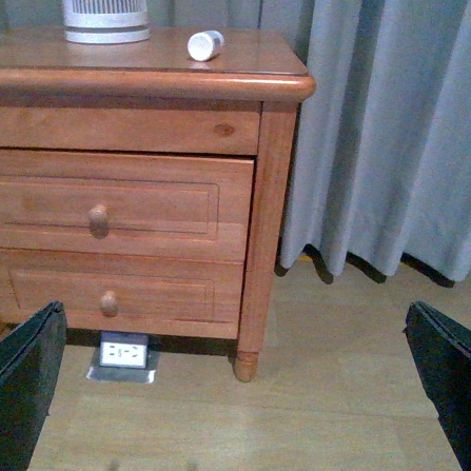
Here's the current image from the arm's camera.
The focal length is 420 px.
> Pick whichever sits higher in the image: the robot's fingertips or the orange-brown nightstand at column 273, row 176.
the orange-brown nightstand at column 273, row 176
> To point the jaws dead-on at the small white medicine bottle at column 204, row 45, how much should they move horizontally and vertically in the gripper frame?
left by 0.3 centimetres; up by 0.7 centimetres
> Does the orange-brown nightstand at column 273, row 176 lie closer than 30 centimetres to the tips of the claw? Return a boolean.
false
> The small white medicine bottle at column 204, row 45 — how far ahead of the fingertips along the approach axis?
42.7 centimetres
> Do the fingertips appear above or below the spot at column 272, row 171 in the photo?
below
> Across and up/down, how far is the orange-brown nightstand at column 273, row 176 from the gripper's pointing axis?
right by 7.7 centimetres; down by 12.8 centimetres
